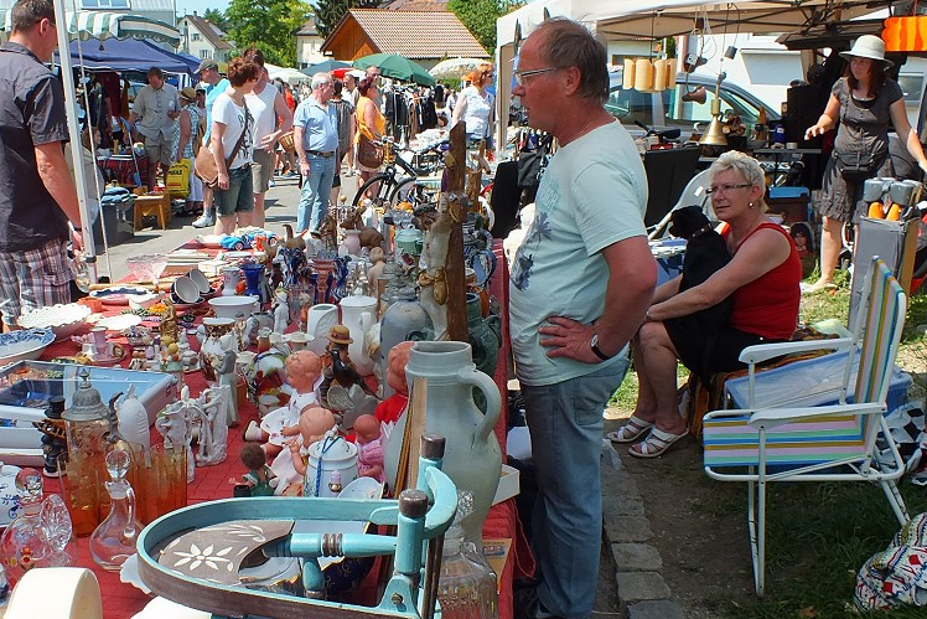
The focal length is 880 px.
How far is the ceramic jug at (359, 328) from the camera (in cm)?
286.9
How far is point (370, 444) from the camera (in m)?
1.977
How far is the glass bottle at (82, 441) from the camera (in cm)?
188.3
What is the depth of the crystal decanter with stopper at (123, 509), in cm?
174.3
